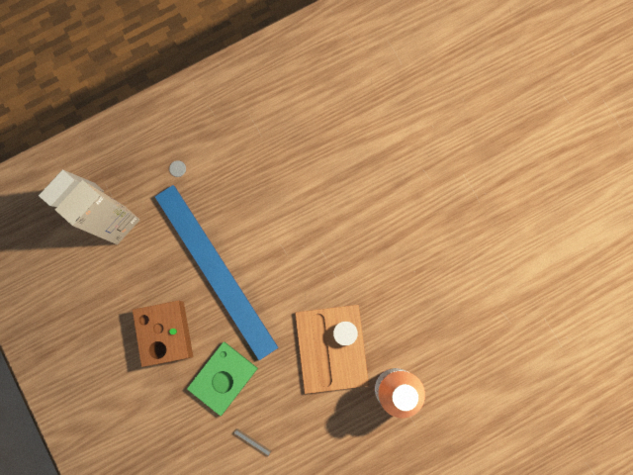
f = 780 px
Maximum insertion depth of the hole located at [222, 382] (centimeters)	1.3
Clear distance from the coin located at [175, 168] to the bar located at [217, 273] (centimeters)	1.5
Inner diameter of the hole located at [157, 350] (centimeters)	2.5
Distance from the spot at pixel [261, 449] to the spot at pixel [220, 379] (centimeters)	11.5
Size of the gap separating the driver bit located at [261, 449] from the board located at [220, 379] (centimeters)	2.8
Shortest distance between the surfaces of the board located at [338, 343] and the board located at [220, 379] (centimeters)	6.2
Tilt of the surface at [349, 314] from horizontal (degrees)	0
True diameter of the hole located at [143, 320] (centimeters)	1.5
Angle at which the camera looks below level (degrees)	82
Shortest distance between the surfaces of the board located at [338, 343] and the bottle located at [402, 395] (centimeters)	0.8
